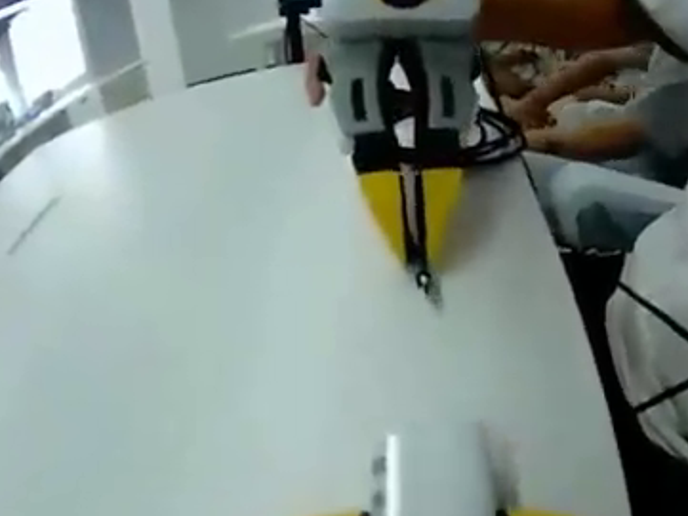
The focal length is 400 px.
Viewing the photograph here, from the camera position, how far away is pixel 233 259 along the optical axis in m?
0.25

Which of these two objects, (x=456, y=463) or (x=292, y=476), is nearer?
(x=456, y=463)

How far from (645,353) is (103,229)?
49.3cm

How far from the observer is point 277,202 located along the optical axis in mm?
299

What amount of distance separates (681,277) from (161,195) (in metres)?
0.46

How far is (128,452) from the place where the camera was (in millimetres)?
155

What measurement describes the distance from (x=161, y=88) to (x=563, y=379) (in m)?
4.63

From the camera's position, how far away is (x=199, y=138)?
0.48m

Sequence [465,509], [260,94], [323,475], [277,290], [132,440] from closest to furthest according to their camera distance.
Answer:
[465,509] → [323,475] → [132,440] → [277,290] → [260,94]

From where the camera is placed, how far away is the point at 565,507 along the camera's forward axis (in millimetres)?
105

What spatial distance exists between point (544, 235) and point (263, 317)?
0.17 meters

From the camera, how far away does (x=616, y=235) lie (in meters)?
0.42

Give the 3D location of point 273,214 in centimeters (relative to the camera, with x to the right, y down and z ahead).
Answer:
(-5.1, -3.2, 28.7)

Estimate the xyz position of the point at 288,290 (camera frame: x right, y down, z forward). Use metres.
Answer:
(-0.031, 0.017, 0.220)

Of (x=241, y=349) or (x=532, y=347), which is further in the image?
(x=241, y=349)

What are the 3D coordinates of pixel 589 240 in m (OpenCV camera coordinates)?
(0.305, -0.032, 0.440)

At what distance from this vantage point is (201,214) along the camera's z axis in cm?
31.0

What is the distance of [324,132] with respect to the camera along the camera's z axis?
40.2 cm

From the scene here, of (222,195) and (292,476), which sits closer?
(292,476)

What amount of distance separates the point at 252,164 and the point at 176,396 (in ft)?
0.80

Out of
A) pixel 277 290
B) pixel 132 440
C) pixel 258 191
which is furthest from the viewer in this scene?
pixel 258 191

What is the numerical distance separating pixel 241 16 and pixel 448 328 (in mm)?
5197

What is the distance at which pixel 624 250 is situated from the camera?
42.4 cm
